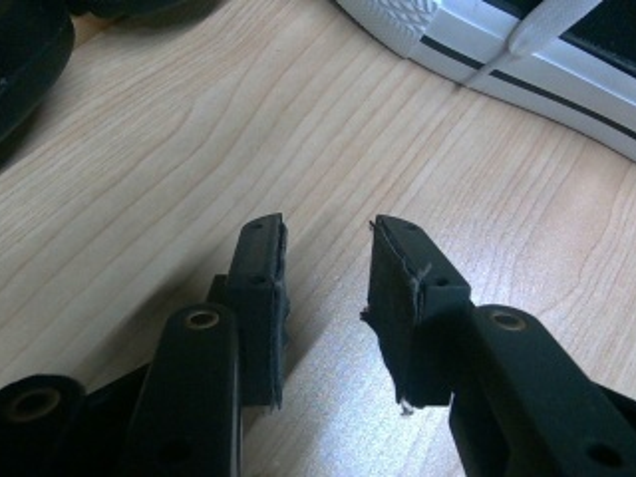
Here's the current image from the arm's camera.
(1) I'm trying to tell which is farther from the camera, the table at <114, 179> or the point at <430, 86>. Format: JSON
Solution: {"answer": "point at <430, 86>"}
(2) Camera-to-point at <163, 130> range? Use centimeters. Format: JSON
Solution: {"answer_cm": 14}
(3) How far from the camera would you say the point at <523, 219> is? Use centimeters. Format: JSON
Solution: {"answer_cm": 16}
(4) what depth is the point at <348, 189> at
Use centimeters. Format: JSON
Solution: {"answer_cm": 15}
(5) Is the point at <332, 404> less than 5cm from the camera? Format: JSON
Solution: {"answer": false}
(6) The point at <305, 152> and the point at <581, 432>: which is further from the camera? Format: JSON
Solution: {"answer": "point at <305, 152>"}
